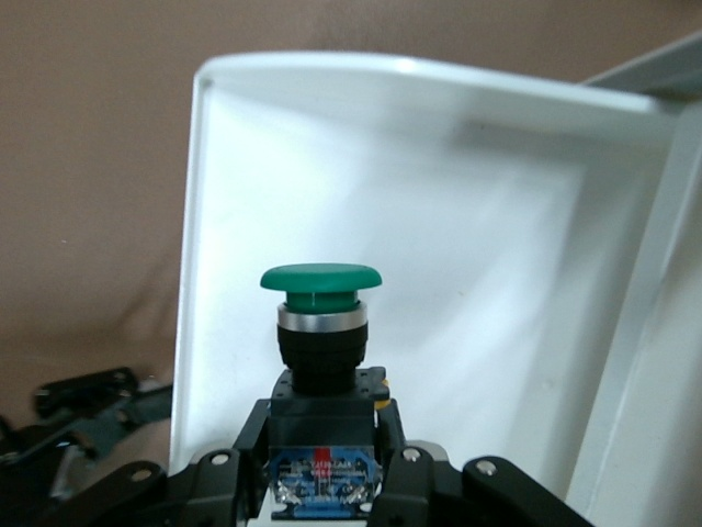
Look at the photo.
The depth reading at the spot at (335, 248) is 20.8 centimeters.
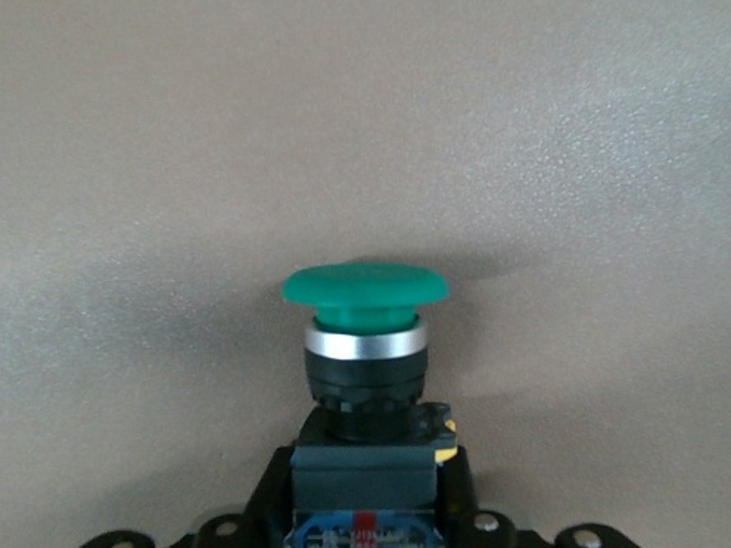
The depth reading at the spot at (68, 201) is 16.0 centimeters.
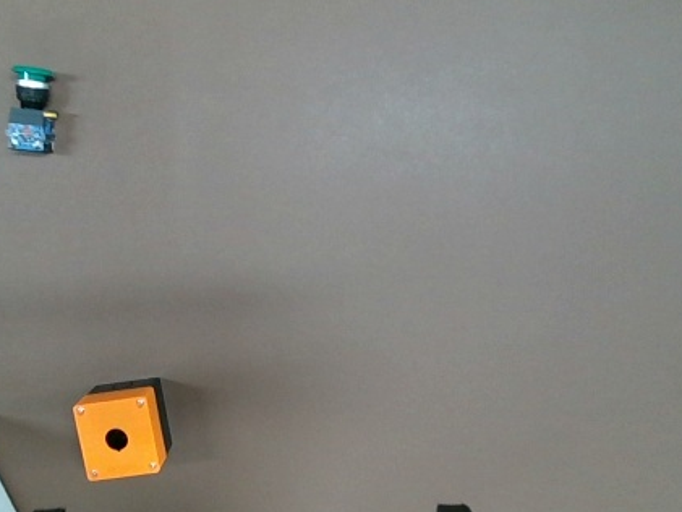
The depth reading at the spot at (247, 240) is 62.5 centimeters.
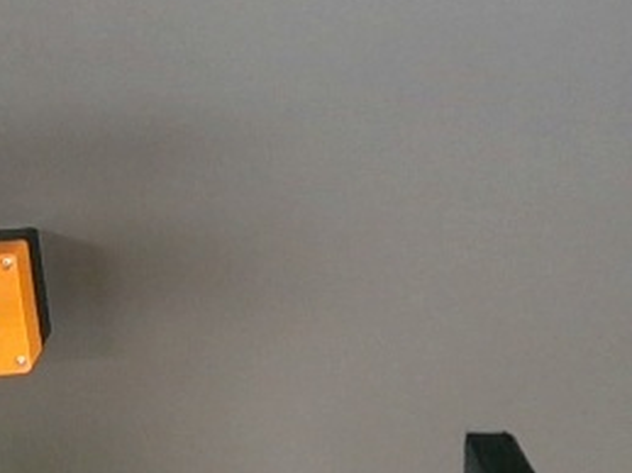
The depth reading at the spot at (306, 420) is 68.4 centimeters.
